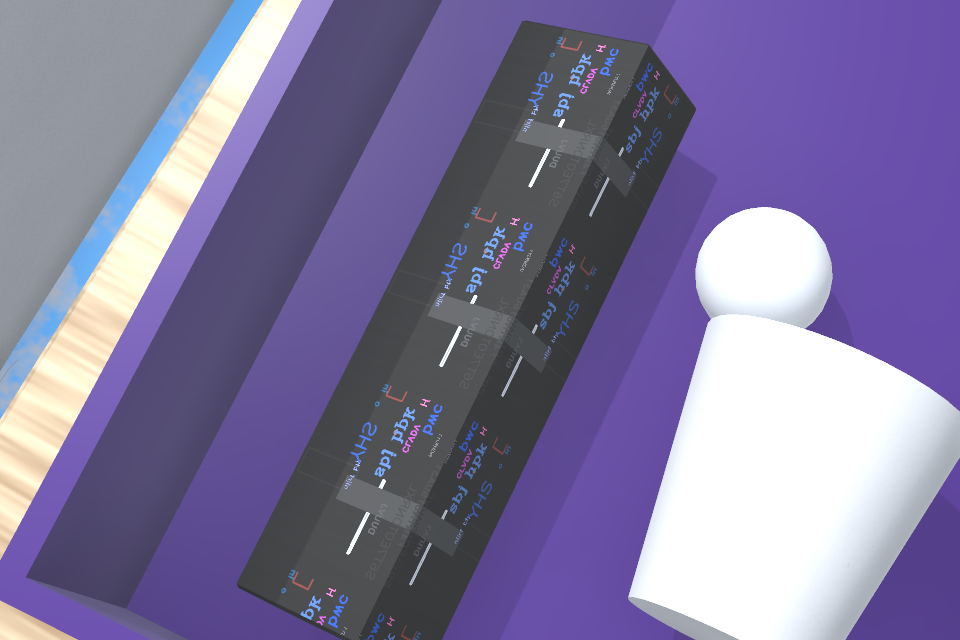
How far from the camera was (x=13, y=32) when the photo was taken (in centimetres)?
103.3

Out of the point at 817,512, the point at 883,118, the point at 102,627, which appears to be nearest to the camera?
the point at 102,627

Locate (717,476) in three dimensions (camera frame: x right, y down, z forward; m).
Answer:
(0.062, 0.041, 0.468)

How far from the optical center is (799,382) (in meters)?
0.463

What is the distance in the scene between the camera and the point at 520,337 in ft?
1.614

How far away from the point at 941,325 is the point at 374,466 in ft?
0.595

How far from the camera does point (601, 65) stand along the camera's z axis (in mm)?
510

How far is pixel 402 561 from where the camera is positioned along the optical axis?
0.476 m

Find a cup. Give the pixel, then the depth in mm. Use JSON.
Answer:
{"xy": [789, 485], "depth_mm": 459}

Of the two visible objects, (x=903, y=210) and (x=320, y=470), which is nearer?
(x=320, y=470)

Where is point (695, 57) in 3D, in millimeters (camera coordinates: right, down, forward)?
(68, -83, 562)

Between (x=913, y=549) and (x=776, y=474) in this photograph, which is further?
(x=913, y=549)

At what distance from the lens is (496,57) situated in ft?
1.844

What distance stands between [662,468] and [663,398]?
0.021m

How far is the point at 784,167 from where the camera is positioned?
1.817 feet

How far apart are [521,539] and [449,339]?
71 millimetres

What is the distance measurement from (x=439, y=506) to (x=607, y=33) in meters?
0.170

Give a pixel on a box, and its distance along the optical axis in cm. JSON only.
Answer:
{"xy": [472, 339], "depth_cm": 49.2}

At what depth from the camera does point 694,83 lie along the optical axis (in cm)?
56.0
